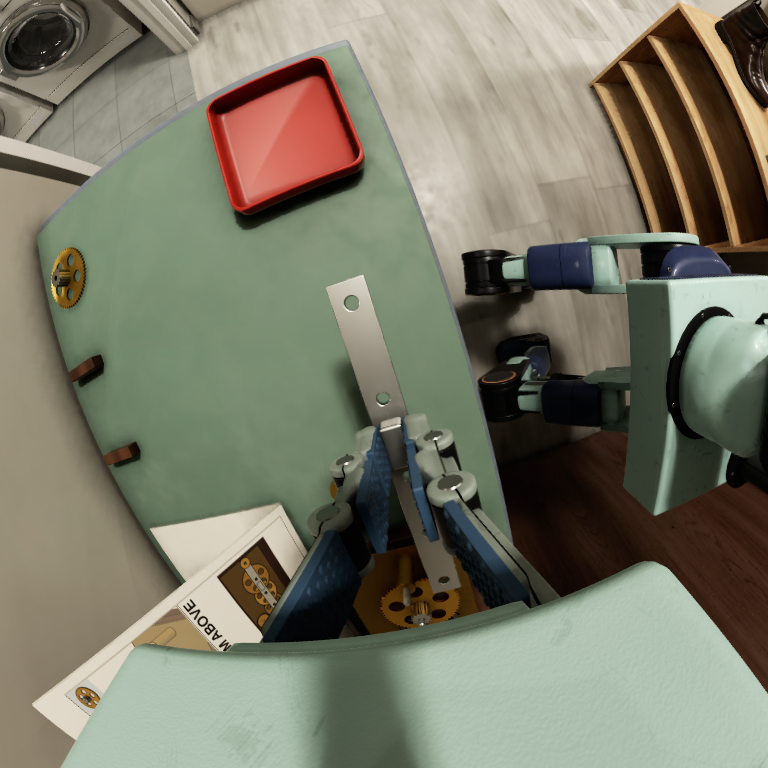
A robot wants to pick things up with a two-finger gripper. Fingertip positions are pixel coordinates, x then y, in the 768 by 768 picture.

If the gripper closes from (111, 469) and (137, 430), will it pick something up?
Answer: No

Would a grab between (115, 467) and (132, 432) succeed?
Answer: No

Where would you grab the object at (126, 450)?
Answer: [[117, 437], [130, 466]]

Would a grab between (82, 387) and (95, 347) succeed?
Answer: No

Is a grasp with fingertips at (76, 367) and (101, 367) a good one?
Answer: No

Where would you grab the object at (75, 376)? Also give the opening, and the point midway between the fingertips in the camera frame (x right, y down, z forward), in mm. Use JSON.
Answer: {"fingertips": [[83, 353], [94, 382]], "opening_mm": 35, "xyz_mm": [-316, -17, 285]}

